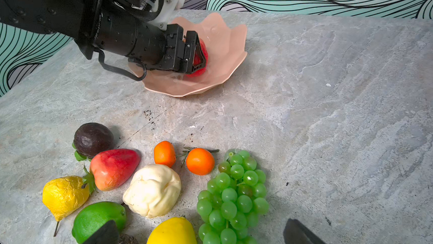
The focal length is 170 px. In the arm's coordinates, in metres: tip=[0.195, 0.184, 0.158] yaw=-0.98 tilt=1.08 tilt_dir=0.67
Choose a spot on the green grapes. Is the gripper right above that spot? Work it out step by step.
Green grapes: at (232, 205)
Where the gripper would land: (213, 242)
Gap right in the image ~ 0.023 m
Gap up in the image ~ 0.033 m
Image right, in the arm's axes = (cos(yaw), sin(yaw)) = (cos(-0.98), sin(-0.98)) = (0.557, -0.830)
Image up, in the arm's axes = (-sin(yaw), cos(yaw)) = (0.830, 0.557)
Move = gap right * image right + gap up * image up = 0.023 * (0.557, -0.830) + 0.033 * (0.830, 0.557) = (0.040, -0.001) m
New position = tip + move = (0.195, 0.184) + (0.040, -0.001) = (0.235, 0.183) m
Distance to move = sqrt(0.040**2 + (-0.001)**2) = 0.040 m
Lined up (within 0.02 m)? 0.040 >= 0.02, so no
